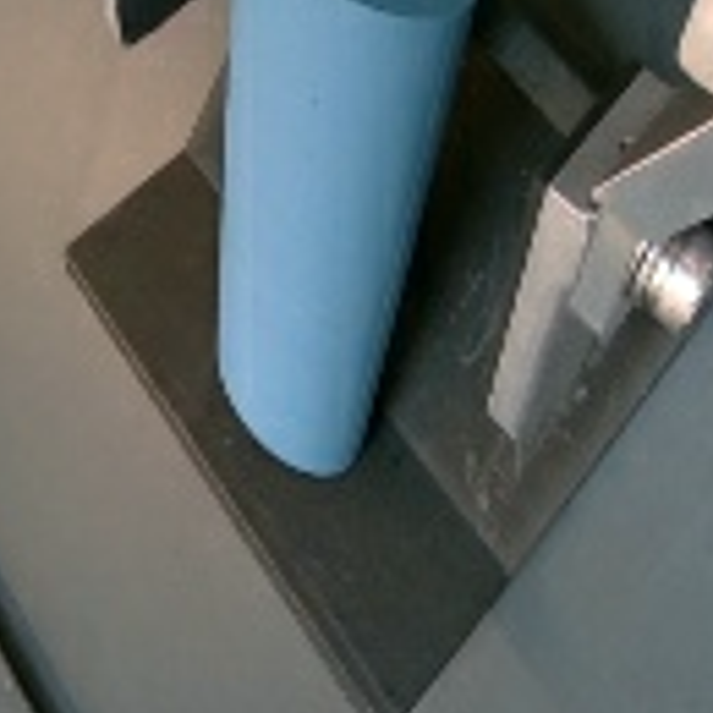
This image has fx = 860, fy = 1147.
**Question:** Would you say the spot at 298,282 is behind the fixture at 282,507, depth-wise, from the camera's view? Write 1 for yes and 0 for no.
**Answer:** 0

